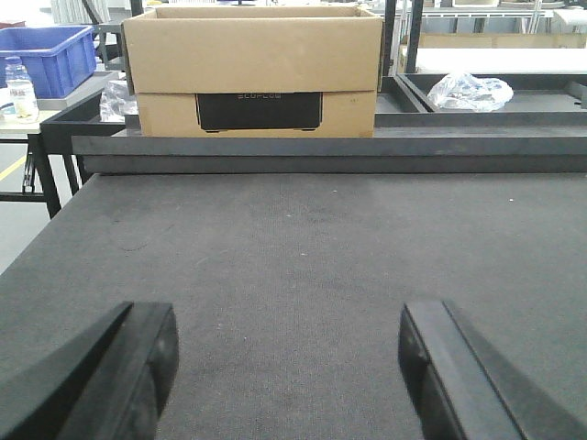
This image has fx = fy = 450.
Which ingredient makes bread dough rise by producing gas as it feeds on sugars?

Yeast

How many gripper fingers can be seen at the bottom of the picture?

Two

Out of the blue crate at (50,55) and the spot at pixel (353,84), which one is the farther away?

The blue crate at (50,55).

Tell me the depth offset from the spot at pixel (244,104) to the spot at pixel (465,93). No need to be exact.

28 inches.

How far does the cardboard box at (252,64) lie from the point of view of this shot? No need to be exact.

33 inches.

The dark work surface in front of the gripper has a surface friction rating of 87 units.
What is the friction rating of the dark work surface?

87 units

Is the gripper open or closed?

The gripper is open.

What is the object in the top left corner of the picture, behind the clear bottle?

A blue plastic crate

